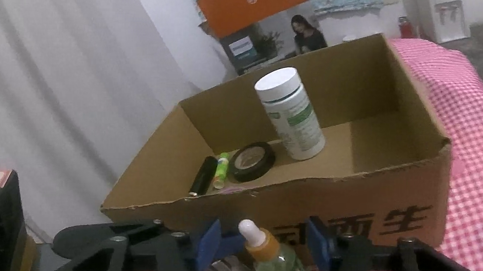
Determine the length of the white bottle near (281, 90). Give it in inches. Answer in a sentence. I'd put the white bottle near (281, 90) at 4.5 inches.
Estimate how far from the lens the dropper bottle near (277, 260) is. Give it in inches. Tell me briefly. 6.8 inches.
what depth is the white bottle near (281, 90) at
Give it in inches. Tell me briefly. Around 11.6 inches.
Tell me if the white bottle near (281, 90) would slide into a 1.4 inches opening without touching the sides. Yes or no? no
